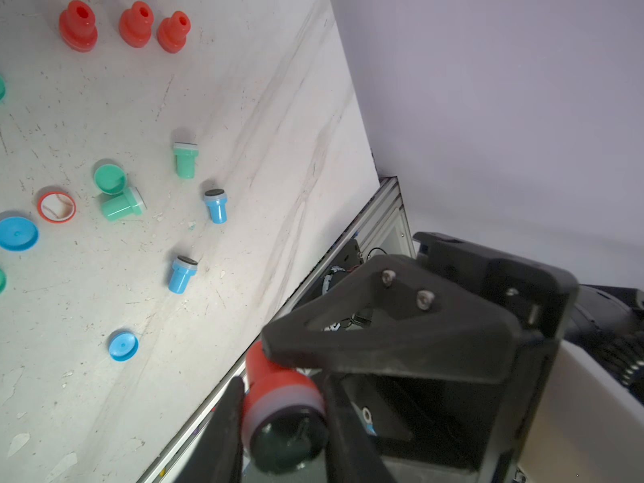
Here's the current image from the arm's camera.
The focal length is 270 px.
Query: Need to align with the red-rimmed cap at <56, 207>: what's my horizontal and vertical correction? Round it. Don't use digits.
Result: left: twenty centimetres / up: zero centimetres
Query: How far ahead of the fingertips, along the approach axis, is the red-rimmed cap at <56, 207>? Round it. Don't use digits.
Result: sixteen centimetres
